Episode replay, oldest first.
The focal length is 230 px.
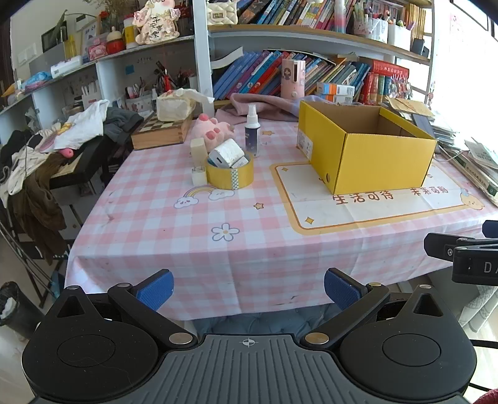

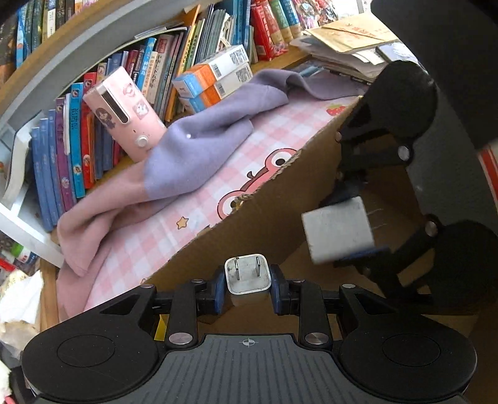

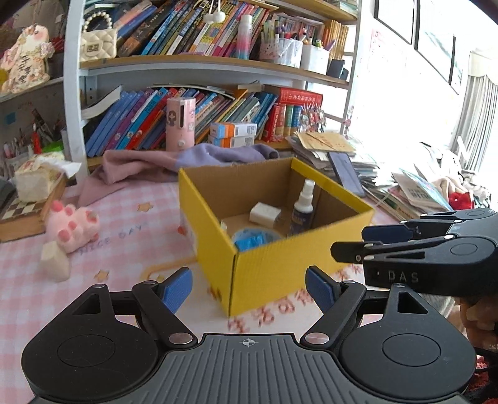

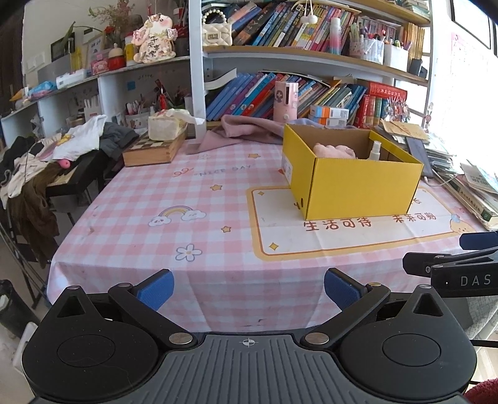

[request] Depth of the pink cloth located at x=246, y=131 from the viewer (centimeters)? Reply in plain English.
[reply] The pink cloth located at x=246, y=131 sits about 70.5 centimeters away.
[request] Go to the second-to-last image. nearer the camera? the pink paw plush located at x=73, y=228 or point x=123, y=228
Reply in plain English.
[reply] That's the pink paw plush located at x=73, y=228.
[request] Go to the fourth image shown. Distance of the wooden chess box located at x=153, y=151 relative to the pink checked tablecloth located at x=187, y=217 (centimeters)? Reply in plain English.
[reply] About 30.0 centimeters.
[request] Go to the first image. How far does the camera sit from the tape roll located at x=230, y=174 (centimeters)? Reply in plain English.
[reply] Estimated at 39.5 centimeters.
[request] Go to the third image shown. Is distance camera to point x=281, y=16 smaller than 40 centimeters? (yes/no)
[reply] No.
